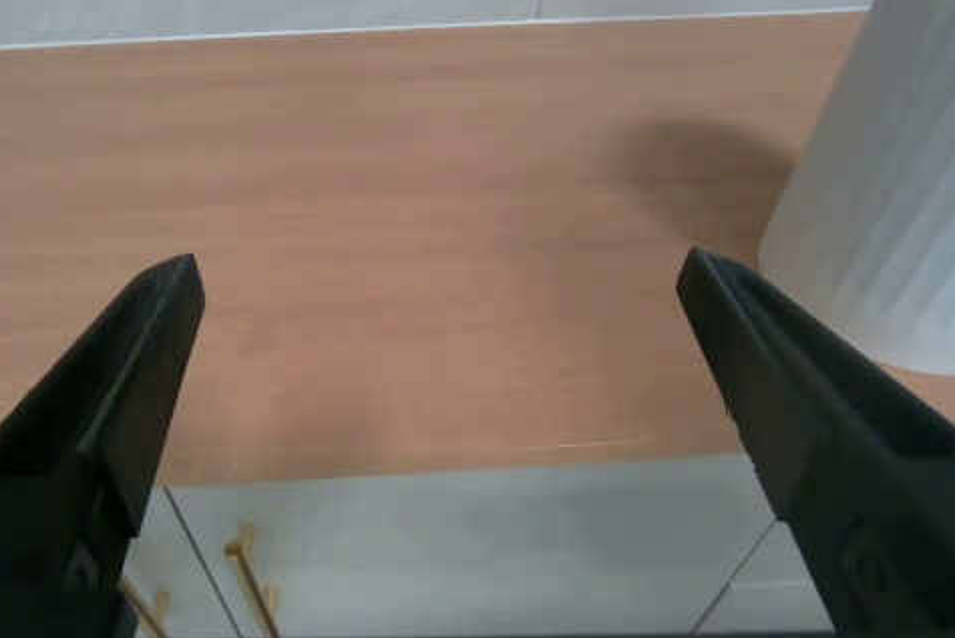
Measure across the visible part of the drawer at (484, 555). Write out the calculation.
True span ≈ 38.8 cm
Opposite edges: (212, 572), (756, 540)
Span in the image = sqrt((756 - 212)^2 + (572 - 540)^2) = 545 px
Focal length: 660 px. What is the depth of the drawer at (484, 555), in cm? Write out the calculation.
Distance from the camera = focal length * true span / span in the image = 660 * 38.8 / 545 = 47.0 cm
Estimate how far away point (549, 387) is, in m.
0.38
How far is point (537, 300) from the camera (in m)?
0.43
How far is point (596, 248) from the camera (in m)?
0.47
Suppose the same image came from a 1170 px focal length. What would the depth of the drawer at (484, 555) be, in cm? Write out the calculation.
Distance from the camera = focal length * true span / span in the image = 1170 * 38.8 / 545 = 83.3 cm
